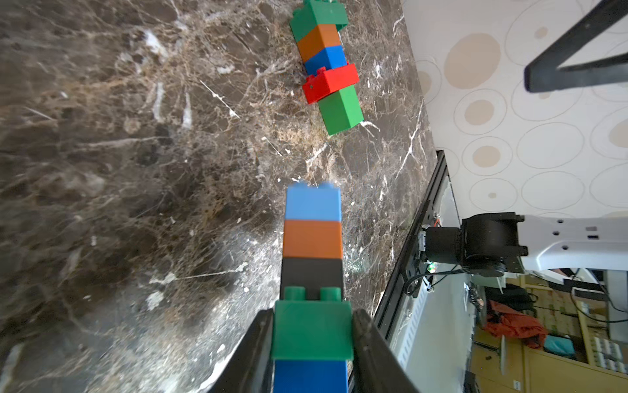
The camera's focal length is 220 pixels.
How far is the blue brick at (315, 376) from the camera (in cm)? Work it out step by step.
Real size ≈ 2.9 cm
Edge pixels: (274, 376), (347, 376)
Apparent size = 347 - 274 = 73 px
Depth = focal length · real size / apparent size = 220 · 2.9 / 73 = 8.7 cm
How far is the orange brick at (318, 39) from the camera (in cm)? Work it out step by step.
Real size ≈ 4.3 cm
Edge pixels: (299, 49), (337, 31)
Apparent size = √((337 - 299)² + (49 - 31)²) = 42 px
Depth = focal length · real size / apparent size = 220 · 4.3 / 42 = 22.5 cm
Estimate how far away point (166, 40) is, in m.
0.146
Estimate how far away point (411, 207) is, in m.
0.433
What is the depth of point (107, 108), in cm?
12.2
